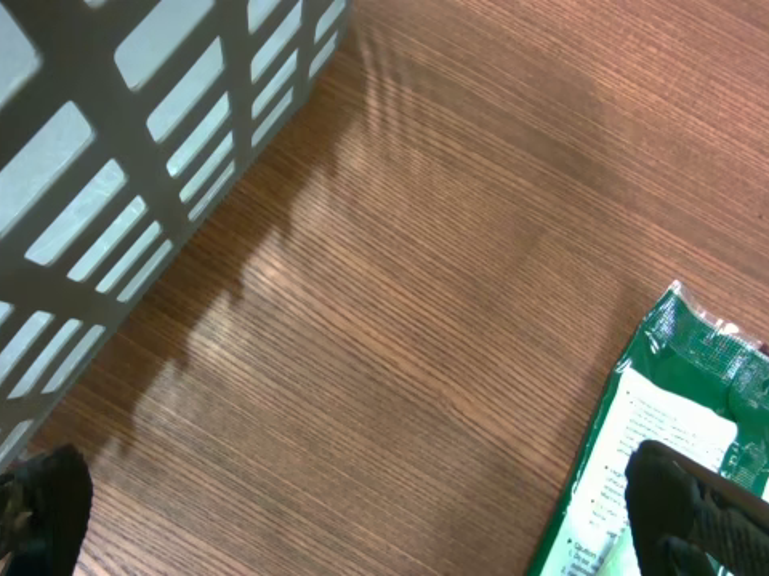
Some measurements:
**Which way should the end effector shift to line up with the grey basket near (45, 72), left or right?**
Looks like left.

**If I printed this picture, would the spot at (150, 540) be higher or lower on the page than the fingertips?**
The spot at (150, 540) is lower in the picture.

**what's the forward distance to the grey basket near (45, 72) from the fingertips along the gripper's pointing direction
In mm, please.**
11 millimetres ahead.

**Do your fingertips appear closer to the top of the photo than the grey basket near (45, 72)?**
No.

